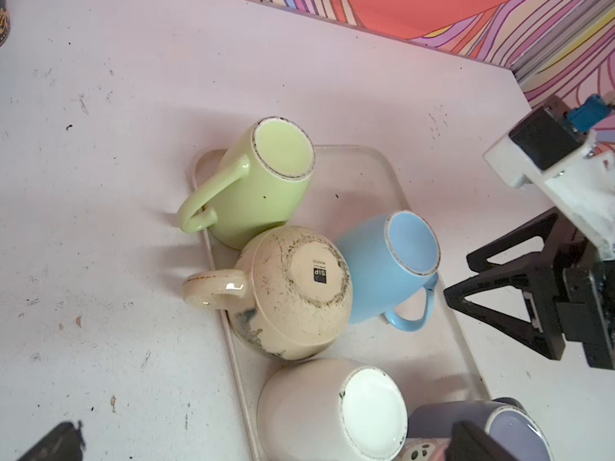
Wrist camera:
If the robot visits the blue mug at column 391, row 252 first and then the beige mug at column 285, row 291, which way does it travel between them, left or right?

Left.

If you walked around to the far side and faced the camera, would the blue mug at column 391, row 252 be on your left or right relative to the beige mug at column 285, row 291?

Left.

